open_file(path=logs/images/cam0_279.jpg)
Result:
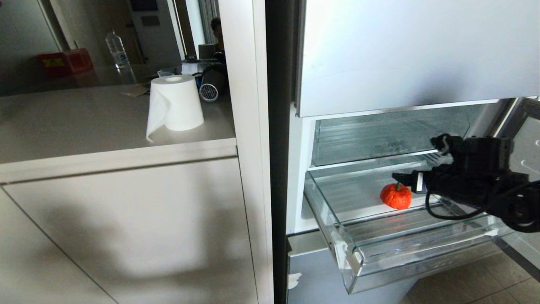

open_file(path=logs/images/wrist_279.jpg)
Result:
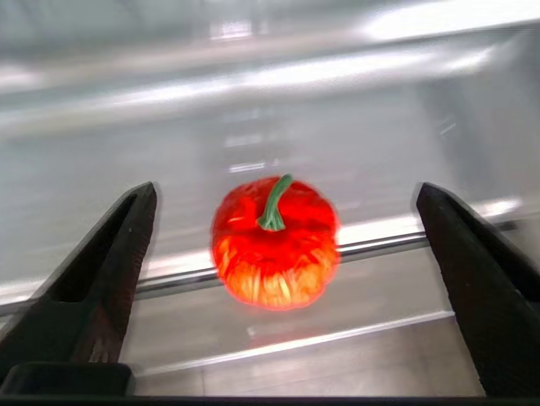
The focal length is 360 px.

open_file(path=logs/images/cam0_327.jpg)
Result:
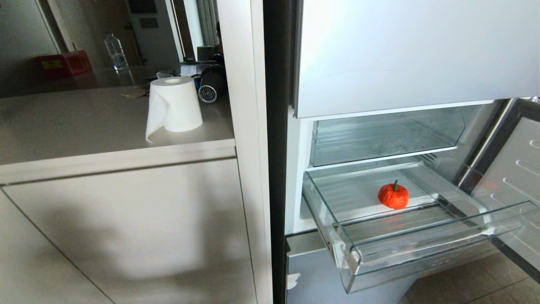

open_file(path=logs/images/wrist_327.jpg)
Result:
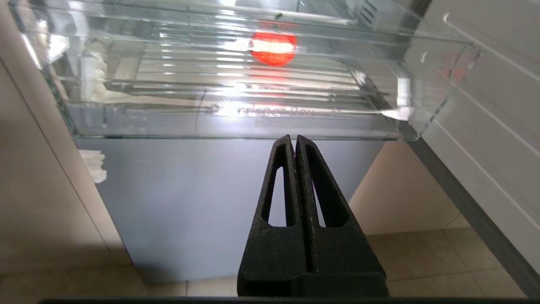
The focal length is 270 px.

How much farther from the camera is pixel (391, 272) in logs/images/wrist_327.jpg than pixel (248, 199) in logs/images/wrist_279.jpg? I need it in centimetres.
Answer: 89.2
